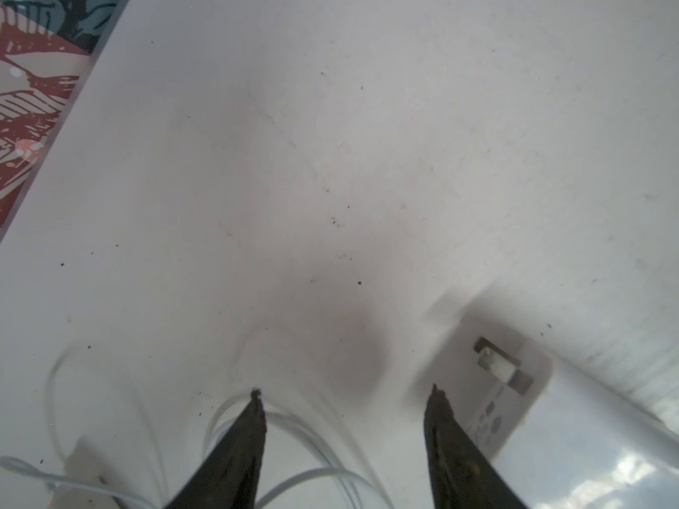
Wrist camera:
[INFO] point (177, 108) rearward offset from point (451, 82): 4.3 cm
[INFO] depth to point (236, 161): 14.3 cm
[INFO] farther one between point (295, 158) and point (138, 485): point (138, 485)
[INFO] closer one (point (111, 347), point (540, 261)): point (540, 261)
[INFO] point (295, 158) to point (177, 108) straight line: 7.7 cm
